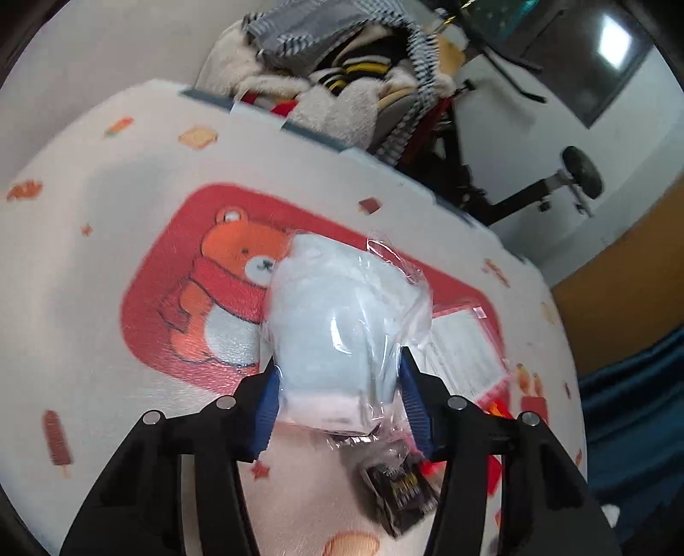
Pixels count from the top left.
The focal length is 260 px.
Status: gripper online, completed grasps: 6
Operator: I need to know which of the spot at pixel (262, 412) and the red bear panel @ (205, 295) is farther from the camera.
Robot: red bear panel @ (205, 295)
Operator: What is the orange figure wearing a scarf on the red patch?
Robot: It is a cartoon bear printed on the surface.
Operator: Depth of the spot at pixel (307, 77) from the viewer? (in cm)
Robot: 50.7
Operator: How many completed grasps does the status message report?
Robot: 6 grasps
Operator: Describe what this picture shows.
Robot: A black gripper is around a white item in clear plastic wrapping, above a pale surface printed with a cartoon bear and small food pictures, with a heap of fabric and exercise equipment behind.
